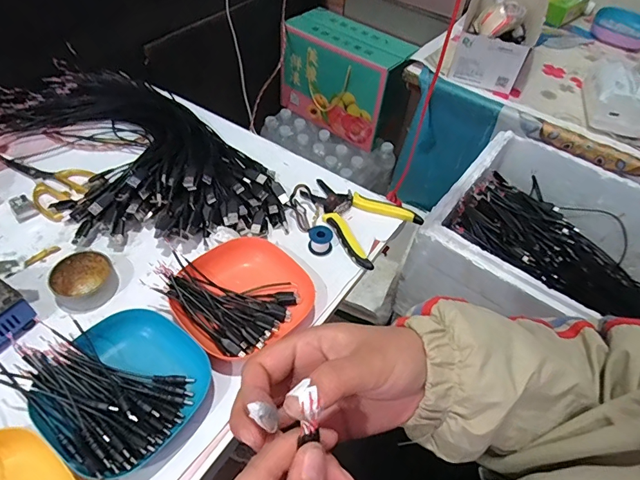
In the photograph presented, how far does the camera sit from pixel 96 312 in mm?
462

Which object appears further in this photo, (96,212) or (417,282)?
(417,282)

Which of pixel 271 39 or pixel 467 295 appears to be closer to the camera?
pixel 467 295

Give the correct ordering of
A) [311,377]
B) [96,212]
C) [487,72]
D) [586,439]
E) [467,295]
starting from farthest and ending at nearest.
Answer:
[487,72] > [467,295] > [96,212] > [586,439] > [311,377]

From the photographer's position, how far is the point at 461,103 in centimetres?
79.7

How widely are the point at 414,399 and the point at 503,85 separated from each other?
0.69 meters

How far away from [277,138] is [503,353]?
39.28 inches

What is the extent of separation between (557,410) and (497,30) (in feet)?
2.48

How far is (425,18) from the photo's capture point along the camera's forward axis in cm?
100.1

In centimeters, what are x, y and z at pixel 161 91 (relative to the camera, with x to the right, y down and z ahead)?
(-28.1, -26.3, 74.7)

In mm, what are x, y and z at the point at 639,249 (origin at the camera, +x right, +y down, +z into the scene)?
(565, 18, 747)

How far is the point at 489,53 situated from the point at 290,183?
0.44 metres

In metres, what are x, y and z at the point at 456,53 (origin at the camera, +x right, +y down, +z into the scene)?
(0.246, -0.337, 0.761)

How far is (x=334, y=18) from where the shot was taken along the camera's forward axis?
1.09 meters

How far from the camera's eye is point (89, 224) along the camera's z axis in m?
0.51

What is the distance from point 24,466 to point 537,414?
0.41 metres

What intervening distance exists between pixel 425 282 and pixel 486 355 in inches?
15.50

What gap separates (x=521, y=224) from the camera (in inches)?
24.02

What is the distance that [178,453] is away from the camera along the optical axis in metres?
0.37

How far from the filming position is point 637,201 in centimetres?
70.7

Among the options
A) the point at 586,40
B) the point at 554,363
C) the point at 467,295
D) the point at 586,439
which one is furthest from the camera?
the point at 586,40

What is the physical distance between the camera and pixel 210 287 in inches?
18.44

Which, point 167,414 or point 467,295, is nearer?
point 167,414
